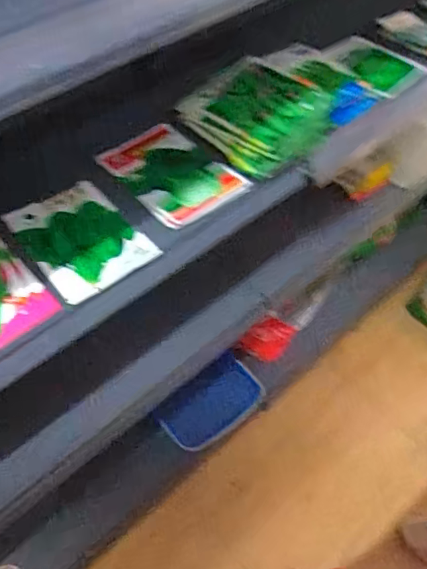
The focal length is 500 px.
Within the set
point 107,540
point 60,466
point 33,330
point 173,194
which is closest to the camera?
point 33,330

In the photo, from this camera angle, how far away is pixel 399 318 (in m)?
1.722

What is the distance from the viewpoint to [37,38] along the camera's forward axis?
1.113 ft

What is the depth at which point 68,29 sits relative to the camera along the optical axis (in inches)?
13.85

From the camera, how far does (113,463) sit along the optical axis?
120.0 centimetres

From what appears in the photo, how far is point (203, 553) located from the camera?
4.185 ft

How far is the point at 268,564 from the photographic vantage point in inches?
48.65

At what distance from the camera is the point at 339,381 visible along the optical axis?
1.713 metres

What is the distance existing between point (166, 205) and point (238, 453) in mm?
958

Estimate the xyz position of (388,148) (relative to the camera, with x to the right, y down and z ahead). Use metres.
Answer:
(0.406, -0.316, 1.204)

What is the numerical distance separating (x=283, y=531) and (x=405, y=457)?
0.478 m

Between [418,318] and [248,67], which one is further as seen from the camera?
[418,318]

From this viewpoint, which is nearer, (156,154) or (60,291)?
(60,291)

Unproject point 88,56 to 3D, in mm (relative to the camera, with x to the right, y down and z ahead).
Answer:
(-92, -166, 362)

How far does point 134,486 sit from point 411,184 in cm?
102.5

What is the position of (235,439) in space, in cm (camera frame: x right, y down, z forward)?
(6.1, 44.7, 142.8)

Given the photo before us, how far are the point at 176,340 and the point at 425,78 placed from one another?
0.639 metres

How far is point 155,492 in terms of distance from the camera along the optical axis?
1209 millimetres

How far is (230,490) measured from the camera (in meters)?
1.361

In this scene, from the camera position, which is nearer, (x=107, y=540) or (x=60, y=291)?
(x=60, y=291)

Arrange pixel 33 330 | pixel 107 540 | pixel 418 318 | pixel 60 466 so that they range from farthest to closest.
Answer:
pixel 418 318 → pixel 107 540 → pixel 60 466 → pixel 33 330

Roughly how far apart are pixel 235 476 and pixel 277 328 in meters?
0.430

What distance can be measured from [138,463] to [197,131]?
83.3 cm
